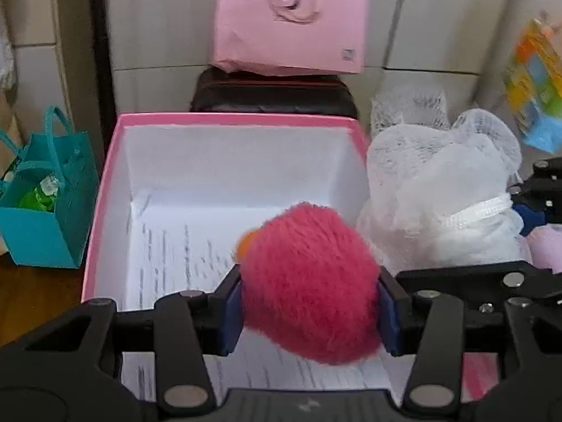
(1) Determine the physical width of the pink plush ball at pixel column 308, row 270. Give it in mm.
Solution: 44 millimeters
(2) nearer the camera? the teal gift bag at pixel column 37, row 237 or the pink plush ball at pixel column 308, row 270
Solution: the pink plush ball
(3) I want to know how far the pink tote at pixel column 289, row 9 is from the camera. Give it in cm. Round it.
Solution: 81 centimeters
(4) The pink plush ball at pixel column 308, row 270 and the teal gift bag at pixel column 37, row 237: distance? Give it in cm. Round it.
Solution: 84 centimeters
